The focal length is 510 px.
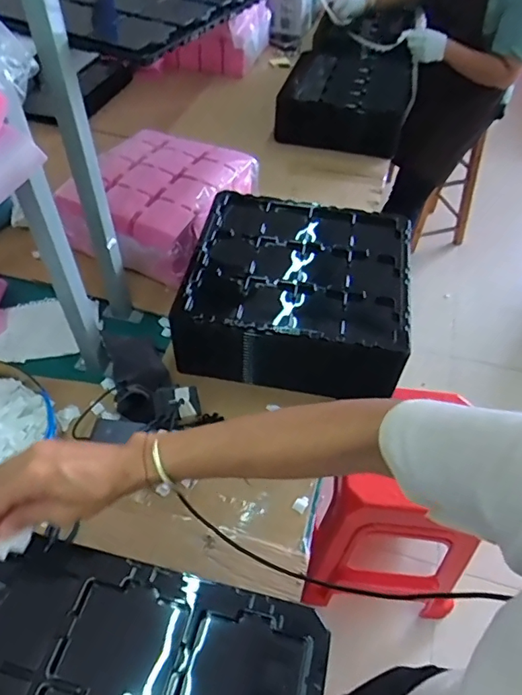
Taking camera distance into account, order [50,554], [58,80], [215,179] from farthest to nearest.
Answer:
[215,179] > [58,80] > [50,554]

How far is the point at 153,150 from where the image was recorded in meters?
1.080

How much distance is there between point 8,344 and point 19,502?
57.5cm

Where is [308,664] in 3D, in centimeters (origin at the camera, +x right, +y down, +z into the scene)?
(3.9, 26.4, 42.5)

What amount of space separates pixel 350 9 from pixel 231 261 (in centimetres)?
123.7

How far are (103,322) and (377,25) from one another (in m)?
1.496

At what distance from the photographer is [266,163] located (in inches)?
52.68

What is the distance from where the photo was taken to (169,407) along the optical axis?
76.1cm

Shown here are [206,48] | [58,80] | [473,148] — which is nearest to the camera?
[58,80]

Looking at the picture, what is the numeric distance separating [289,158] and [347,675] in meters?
1.332

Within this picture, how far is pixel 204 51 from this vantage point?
1588 mm

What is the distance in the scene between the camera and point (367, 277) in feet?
2.836

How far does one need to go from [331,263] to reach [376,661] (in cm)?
103.1

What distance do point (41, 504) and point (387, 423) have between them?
0.299 metres

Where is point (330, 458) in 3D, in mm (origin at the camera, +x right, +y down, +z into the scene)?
(61, 98, 450)

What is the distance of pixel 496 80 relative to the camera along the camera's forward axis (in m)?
1.664

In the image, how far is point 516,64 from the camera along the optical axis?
5.404 ft

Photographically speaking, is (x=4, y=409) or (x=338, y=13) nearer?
(x=4, y=409)

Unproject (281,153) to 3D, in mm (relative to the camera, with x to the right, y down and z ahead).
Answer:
(54, -509, 1344)

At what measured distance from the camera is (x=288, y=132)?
1389 mm

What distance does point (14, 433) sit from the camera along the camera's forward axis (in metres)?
0.752

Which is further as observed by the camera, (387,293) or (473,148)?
(473,148)

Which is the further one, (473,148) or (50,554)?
(473,148)
